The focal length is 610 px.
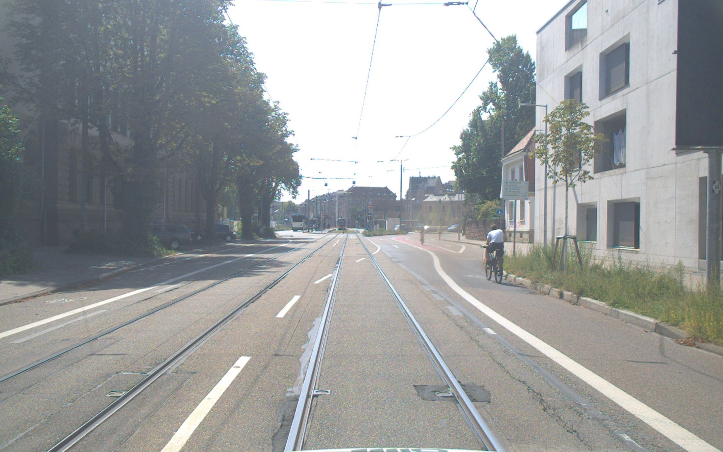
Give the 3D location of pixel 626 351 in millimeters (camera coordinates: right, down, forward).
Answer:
(3415, 1621, 8002)

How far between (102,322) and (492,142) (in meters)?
67.9

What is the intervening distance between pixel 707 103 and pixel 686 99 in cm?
33

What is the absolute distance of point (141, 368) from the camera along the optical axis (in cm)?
665

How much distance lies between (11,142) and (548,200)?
1139 inches

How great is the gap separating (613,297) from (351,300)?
5239mm

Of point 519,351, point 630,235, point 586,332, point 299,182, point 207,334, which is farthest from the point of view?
point 299,182

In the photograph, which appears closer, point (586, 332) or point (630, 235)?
point (586, 332)

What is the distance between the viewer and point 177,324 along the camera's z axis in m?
9.40

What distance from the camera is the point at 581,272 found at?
14.3 metres

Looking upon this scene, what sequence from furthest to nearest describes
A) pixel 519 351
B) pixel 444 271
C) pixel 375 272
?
pixel 444 271 → pixel 375 272 → pixel 519 351

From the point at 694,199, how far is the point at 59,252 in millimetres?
26251

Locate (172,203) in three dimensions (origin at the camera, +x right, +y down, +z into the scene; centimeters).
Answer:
(-1727, -154, 5378)

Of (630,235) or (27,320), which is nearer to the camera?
(27,320)

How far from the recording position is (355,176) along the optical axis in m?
63.3

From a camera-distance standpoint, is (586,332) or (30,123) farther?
(30,123)

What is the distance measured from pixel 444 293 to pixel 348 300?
2.42 metres

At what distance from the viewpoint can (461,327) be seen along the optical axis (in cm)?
935

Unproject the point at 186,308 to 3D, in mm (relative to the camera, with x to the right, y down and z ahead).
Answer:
(-3324, 1509, 11154)

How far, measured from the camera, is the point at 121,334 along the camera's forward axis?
339 inches

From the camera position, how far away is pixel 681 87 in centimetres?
1008

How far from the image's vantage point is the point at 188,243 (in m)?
36.2

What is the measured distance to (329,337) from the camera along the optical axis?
8478mm
